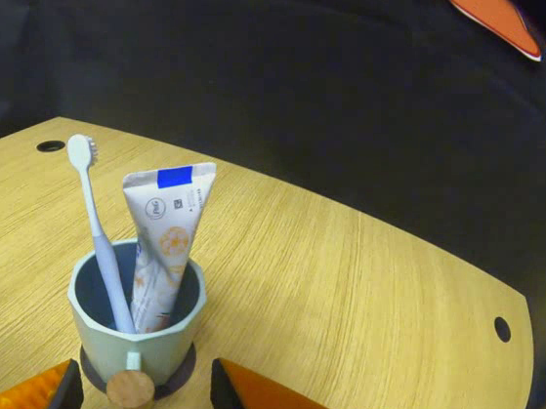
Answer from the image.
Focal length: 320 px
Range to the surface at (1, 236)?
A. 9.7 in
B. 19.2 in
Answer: A
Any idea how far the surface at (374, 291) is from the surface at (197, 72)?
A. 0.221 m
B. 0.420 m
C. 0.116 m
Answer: B
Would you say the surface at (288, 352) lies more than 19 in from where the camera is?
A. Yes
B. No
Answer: B
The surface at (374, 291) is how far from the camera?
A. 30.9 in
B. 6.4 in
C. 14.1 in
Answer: C
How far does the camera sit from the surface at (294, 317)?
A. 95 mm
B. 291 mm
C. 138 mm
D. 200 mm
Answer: B
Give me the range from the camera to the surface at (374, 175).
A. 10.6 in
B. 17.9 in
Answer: B
